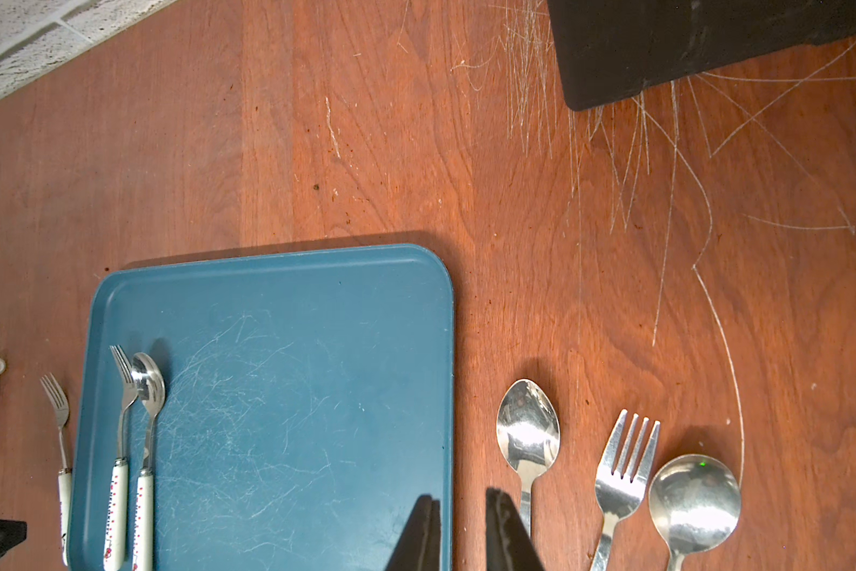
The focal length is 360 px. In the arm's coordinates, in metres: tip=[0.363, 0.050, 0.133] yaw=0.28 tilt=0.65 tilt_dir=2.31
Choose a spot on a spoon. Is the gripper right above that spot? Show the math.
Spoon: at (528, 422)
Going straight down, the gripper lands at: (471, 518)
Offset right in the image: about -0.003 m
Offset up in the image: about 0.006 m
Image right, in the arm's axes = (cos(yaw), sin(yaw)) = (cos(0.28), sin(0.28)) = (0.961, 0.276)
Image up, in the arm's axes = (-sin(yaw), cos(yaw)) = (-0.276, 0.961)
Move = offset right * image right + offset up * image up = -0.003 * (0.961, 0.276) + 0.006 * (-0.276, 0.961) = (-0.005, 0.005) m
Goal = tip + move = (0.363, 0.050) + (-0.005, 0.005) = (0.358, 0.055) m
Distance to move = sqrt((-0.005)^2 + 0.005^2) = 0.007 m
Lined up (within 0.02 m)? 0.007 < 0.02, so yes
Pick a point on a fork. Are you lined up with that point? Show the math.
Fork: at (621, 483)
Going straight down, the gripper lands at: (471, 518)
Offset right in the image: about 0.043 m
Offset up in the image: about -0.022 m (measured parallel to the ground, though from here the point appears above the landing spot)
Image right, in the arm's axes = (cos(yaw), sin(yaw)) = (cos(0.28), sin(0.28)) = (0.961, 0.276)
Image up, in the arm's axes = (-sin(yaw), cos(yaw)) = (-0.276, 0.961)
Move = offset right * image right + offset up * image up = 0.043 * (0.961, 0.276) + (-0.022) * (-0.276, 0.961) = (0.047, -0.009) m
Goal = tip + move = (0.363, 0.050) + (0.047, -0.009) = (0.410, 0.041) m
Distance to move = sqrt(0.047^2 + (-0.009)^2) = 0.048 m
Lined up (within 0.02 m)? 0.048 >= 0.02, so no
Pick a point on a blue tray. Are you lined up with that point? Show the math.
Blue tray: at (301, 347)
Going straight down, the gripper lands at: (471, 518)
Offset right in the image: about -0.173 m
Offset up in the image: about 0.043 m
Image right, in the arm's axes = (cos(yaw), sin(yaw)) = (cos(0.28), sin(0.28)) = (0.961, 0.276)
Image up, in the arm's axes = (-sin(yaw), cos(yaw)) = (-0.276, 0.961)
Move = offset right * image right + offset up * image up = -0.173 * (0.961, 0.276) + 0.043 * (-0.276, 0.961) = (-0.178, -0.006) m
Goal = tip + move = (0.363, 0.050) + (-0.178, -0.006) = (0.185, 0.044) m
Distance to move = sqrt((-0.178)^2 + (-0.006)^2) = 0.178 m
Lined up (within 0.02 m)? 0.178 >= 0.02, so no
